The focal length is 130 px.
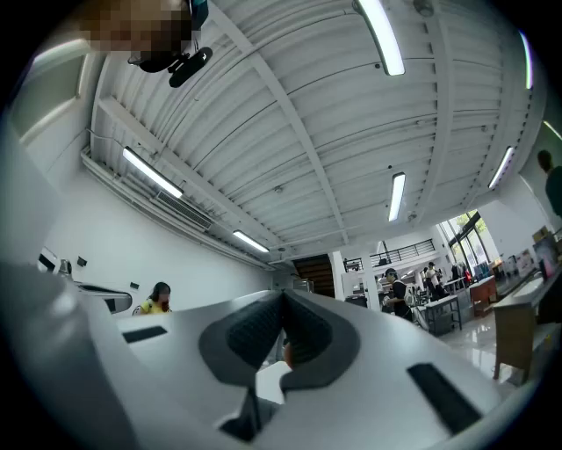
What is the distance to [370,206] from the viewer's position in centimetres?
247.2

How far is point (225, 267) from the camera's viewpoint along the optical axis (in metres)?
3.642

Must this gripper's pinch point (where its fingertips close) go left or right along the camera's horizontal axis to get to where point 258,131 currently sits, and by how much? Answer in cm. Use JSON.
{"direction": "left", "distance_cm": 30.9}

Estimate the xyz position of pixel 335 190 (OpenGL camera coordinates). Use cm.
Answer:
(86.8, 59.3, -216.4)

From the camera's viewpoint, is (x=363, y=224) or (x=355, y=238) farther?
(x=355, y=238)

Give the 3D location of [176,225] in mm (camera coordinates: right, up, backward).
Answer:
(-2341, -18, -2411)

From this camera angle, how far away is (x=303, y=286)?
385.7 cm

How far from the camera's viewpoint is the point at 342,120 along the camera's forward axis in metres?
1.239

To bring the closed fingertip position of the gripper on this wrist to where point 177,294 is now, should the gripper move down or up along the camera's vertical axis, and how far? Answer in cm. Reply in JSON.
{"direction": "down", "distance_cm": 150.0}

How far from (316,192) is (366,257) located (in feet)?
7.661

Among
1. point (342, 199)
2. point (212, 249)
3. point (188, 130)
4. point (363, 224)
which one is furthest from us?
point (212, 249)

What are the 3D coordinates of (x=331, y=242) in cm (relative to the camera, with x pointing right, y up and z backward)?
(137.9, -51.6, -376.1)

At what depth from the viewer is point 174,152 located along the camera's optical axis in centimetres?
149.1

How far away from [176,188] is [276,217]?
1946 millimetres

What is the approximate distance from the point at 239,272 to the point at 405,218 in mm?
5132

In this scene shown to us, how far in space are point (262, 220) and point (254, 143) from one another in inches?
67.11

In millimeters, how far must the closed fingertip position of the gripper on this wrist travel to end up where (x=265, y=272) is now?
5514

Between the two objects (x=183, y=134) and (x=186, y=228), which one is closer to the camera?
(x=183, y=134)

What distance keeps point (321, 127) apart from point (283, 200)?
1388 mm

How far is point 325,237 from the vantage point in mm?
3644

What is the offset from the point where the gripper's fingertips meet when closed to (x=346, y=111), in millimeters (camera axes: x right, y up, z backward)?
(702, 1332, -1032)

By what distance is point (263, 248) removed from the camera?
3.368 metres

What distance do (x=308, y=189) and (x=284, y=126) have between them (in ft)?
3.555

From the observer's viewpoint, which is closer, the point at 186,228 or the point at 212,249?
the point at 186,228

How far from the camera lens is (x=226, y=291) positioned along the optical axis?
343.6 centimetres

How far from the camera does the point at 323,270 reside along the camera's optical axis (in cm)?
458.3

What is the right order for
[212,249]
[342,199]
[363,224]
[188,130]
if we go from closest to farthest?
[188,130] → [342,199] → [363,224] → [212,249]
